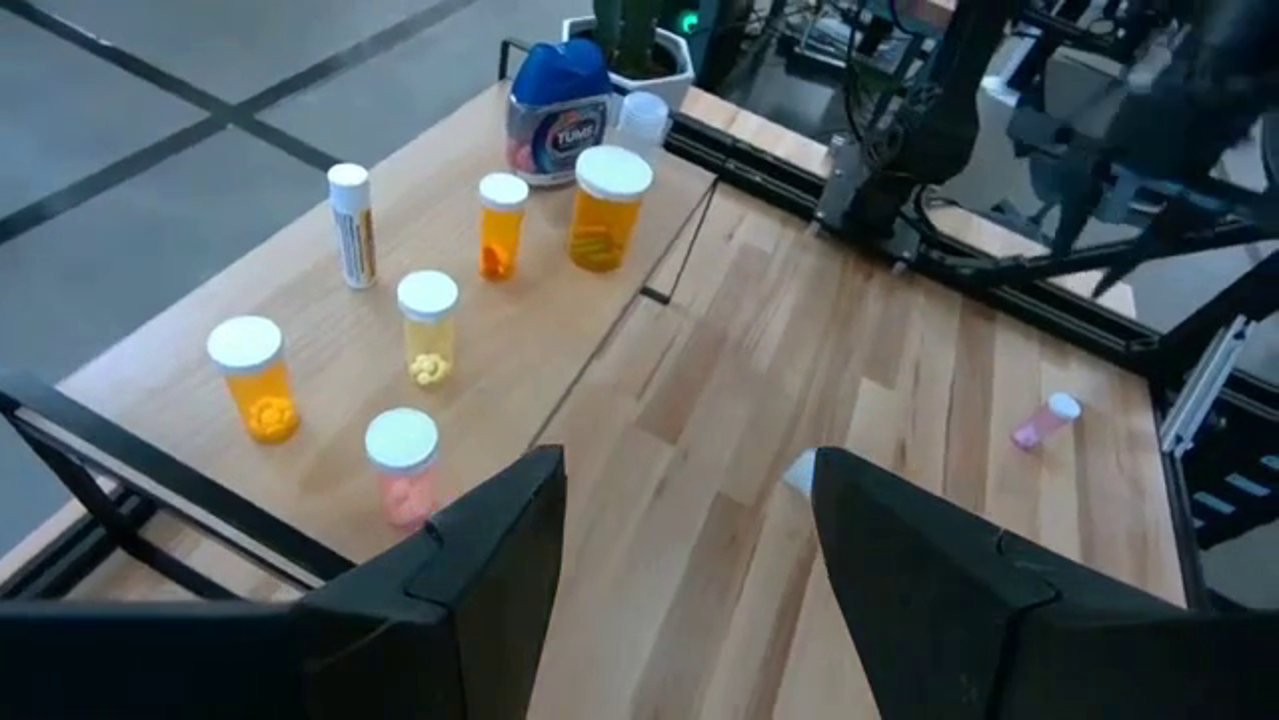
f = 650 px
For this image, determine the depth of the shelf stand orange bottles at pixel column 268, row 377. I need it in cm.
27 cm from the camera.

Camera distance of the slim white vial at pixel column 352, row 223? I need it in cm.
About 33 cm.

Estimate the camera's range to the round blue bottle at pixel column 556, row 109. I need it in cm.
Maybe 41 cm.

